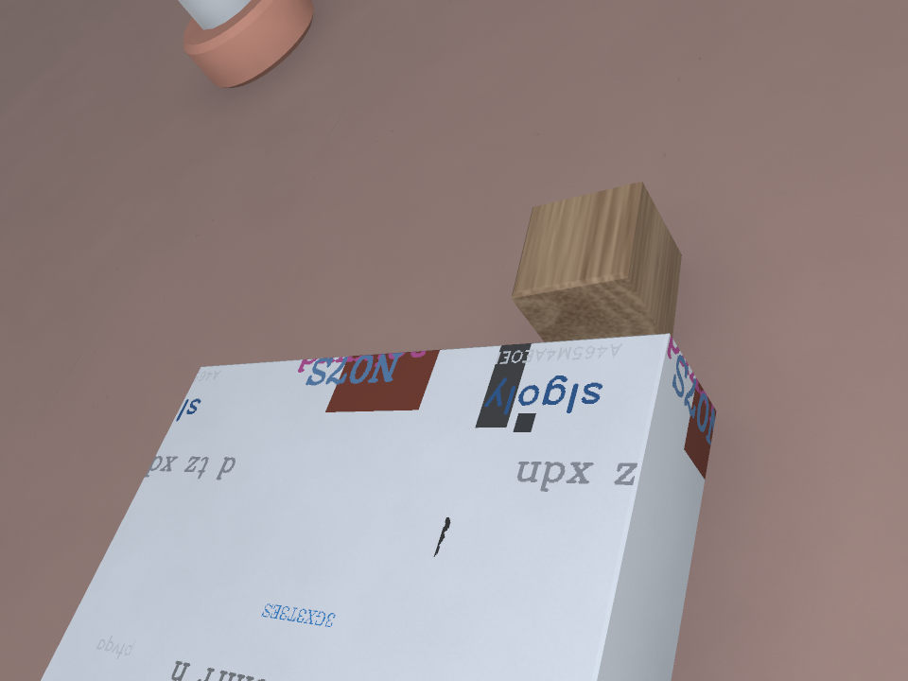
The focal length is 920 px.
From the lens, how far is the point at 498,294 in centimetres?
33.3

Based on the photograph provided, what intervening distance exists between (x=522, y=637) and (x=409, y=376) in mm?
93

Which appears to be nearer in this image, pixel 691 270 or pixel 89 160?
pixel 691 270

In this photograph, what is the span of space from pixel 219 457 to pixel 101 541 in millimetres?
108

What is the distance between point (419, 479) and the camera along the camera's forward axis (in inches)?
9.65

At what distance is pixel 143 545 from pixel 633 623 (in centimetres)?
16.3

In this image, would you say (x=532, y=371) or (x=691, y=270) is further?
(x=691, y=270)

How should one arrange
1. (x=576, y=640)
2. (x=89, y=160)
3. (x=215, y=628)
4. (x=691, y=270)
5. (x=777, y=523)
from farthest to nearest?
(x=89, y=160) → (x=691, y=270) → (x=215, y=628) → (x=777, y=523) → (x=576, y=640)

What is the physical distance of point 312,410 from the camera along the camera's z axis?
285 mm

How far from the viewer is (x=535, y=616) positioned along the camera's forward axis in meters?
0.203

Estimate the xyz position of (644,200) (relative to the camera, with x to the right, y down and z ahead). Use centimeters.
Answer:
(5.7, -4.2, 27.3)

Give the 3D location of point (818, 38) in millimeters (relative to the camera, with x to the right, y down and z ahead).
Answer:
(130, -108, 326)

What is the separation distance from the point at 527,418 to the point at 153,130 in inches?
18.02

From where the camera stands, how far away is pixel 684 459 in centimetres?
23.4

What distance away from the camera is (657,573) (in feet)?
0.709

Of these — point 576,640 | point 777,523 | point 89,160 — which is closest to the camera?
point 576,640

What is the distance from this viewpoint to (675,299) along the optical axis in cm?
28.6

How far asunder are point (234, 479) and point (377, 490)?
5.9 centimetres

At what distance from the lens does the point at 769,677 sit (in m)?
0.208

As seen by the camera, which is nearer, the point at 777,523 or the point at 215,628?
the point at 777,523

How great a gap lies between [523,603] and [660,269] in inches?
4.63

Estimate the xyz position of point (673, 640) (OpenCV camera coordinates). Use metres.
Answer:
(0.053, 0.073, 0.221)

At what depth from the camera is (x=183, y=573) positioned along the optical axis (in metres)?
0.272
